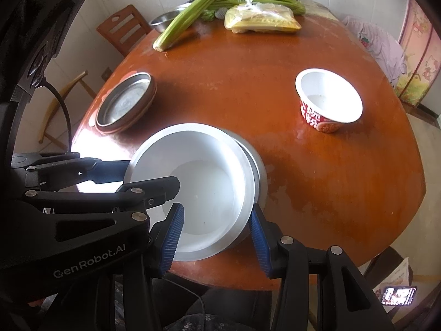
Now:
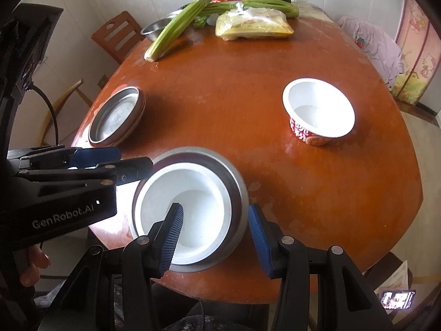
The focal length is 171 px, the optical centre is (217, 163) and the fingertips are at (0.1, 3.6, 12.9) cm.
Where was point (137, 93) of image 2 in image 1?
[148, 78]
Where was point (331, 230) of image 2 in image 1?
[341, 215]
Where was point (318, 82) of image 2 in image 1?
[328, 72]
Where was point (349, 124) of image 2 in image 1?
[358, 112]
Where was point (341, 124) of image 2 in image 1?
[351, 111]
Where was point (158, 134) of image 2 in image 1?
[168, 118]
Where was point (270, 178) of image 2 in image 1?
[283, 161]
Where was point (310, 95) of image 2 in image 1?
[320, 86]
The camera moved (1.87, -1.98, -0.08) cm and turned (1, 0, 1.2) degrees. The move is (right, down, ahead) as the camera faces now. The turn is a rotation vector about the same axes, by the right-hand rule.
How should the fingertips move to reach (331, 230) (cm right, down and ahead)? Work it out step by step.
Match in image 1: (341, 215)
Lens distortion: too large to triangulate
Estimated depth ≈ 17.2 cm
Right of the camera ≈ 14.6 cm
Down from the camera ≈ 8.7 cm
Offset = (right, down, depth) - fingertips = (14.6, 8.7, 17.2) - (0.1, 3.6, 12.9) = (14.5, 5.1, 4.3) cm
Between the fingers? no
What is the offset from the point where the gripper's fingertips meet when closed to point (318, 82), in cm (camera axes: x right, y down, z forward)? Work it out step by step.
Match in image 1: (328, 72)
Lens distortion: too large to triangulate
Estimated depth ≈ 20.5 cm
Right of the camera ≈ 15.4 cm
Down from the camera ≈ -12.3 cm
Offset = (right, down, depth) - fingertips = (15.4, -12.3, 20.5) - (0.1, 3.6, 12.9) = (15.3, -15.9, 7.6) cm
Between the fingers? no
